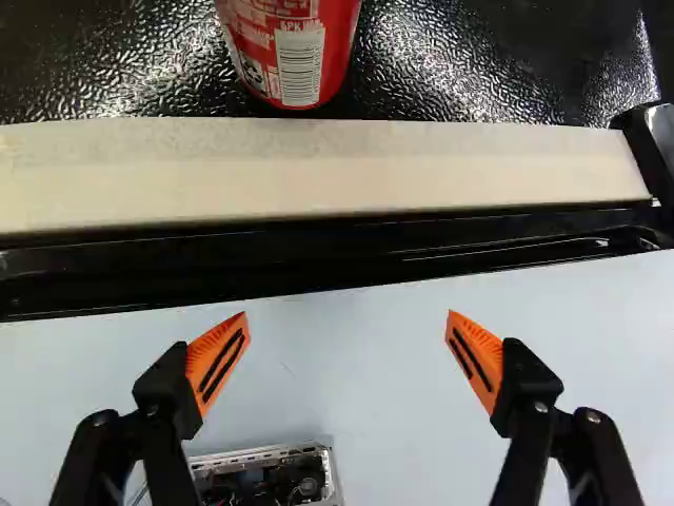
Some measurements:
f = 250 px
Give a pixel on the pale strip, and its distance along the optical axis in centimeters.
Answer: (316, 168), 13 centimetres
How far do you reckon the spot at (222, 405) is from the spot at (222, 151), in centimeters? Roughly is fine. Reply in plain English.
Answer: I'd say 98 centimetres.
